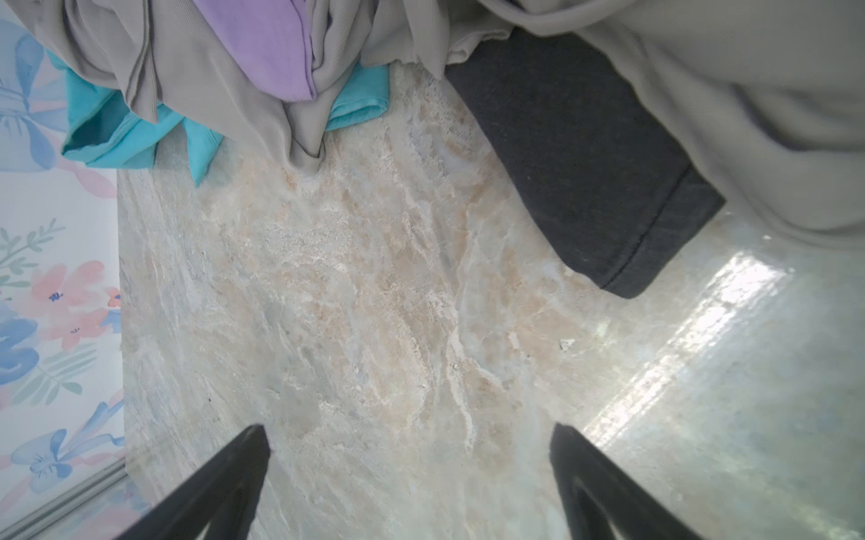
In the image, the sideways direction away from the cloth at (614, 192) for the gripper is left.
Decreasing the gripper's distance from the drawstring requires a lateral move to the right.
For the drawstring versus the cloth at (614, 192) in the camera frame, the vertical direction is up.
